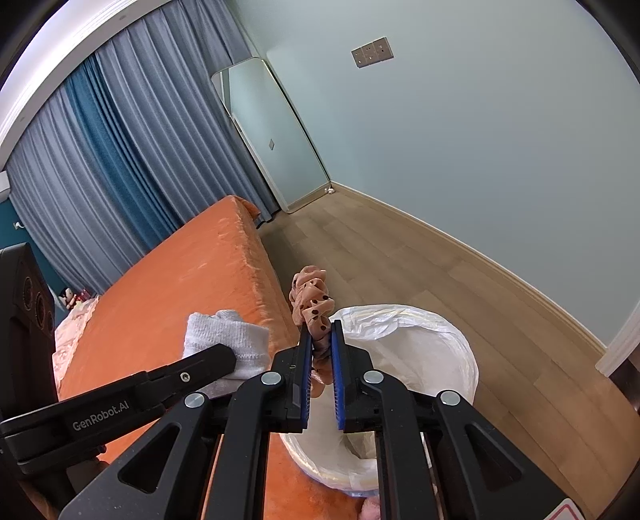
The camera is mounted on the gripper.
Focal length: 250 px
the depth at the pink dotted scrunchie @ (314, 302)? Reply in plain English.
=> The estimated depth of the pink dotted scrunchie @ (314, 302) from the camera is 0.119 m.
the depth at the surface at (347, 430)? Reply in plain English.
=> The estimated depth of the surface at (347, 430) from the camera is 0.066 m.
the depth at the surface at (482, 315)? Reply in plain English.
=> The estimated depth of the surface at (482, 315) from the camera is 0.767 m.
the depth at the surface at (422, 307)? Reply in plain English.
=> The estimated depth of the surface at (422, 307) from the camera is 0.917 m.
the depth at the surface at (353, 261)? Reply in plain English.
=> The estimated depth of the surface at (353, 261) from the camera is 1.295 m.
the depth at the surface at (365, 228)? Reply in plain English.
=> The estimated depth of the surface at (365, 228) from the camera is 1.470 m.
